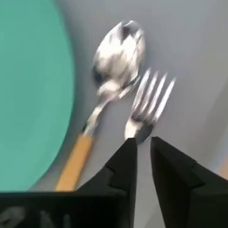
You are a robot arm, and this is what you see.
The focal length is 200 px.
The TCP, moving up or down in the tool frame to center on the spoon @ (113, 66), needs to go 1.3in up.
With the gripper as reference, the spoon @ (113, 66) sits to the left.
